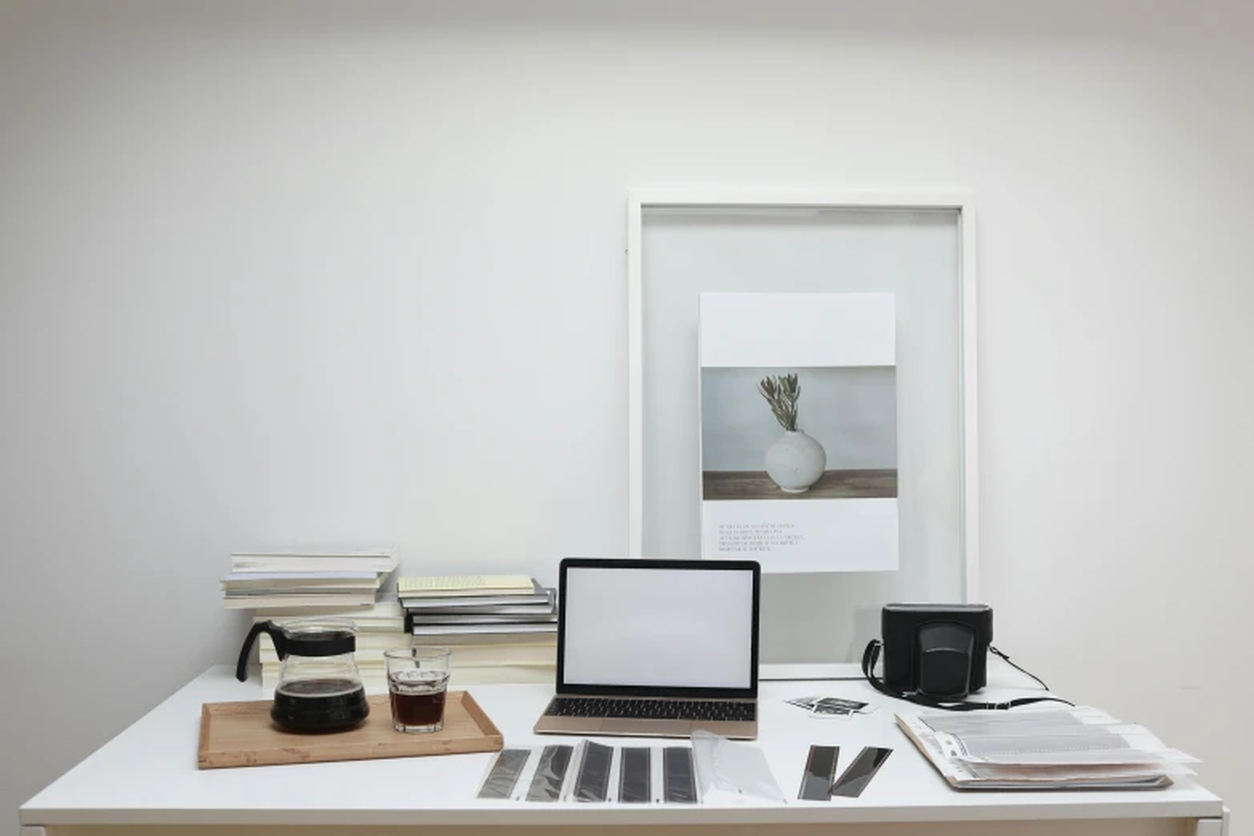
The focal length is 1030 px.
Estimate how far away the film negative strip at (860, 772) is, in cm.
141.0
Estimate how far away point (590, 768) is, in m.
1.393
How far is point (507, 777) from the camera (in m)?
1.383
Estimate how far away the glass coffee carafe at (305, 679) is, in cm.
153.8
